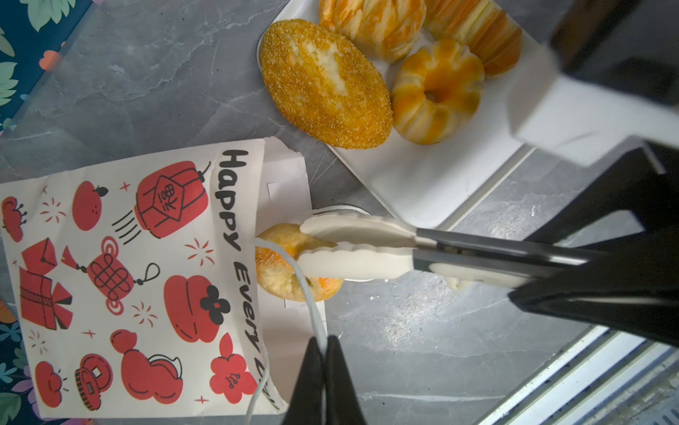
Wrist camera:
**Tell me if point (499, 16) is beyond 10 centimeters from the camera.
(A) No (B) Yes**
B

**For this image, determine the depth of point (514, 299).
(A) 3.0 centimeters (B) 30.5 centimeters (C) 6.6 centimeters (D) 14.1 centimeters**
D

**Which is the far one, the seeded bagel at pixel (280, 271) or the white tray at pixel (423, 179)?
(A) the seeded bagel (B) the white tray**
B

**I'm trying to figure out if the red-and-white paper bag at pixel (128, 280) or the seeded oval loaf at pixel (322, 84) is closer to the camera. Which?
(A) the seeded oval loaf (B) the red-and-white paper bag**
B

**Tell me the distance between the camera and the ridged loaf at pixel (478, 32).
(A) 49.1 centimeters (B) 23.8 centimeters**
B

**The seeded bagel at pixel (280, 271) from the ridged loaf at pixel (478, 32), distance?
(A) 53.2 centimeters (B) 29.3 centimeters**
B

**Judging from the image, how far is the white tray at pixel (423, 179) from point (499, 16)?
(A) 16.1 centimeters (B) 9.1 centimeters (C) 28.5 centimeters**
A

